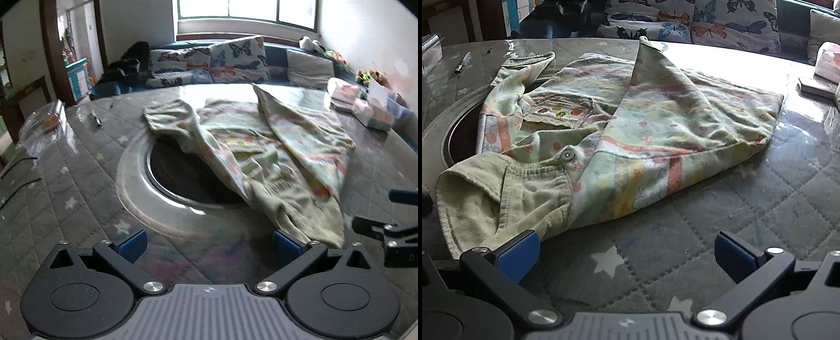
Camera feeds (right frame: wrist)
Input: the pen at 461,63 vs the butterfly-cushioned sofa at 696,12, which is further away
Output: the butterfly-cushioned sofa
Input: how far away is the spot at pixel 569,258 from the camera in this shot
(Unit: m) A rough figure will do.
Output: 0.19 meters
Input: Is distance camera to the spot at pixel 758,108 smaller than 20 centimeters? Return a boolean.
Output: false
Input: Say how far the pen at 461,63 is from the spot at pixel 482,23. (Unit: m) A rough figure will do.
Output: 2.37 meters
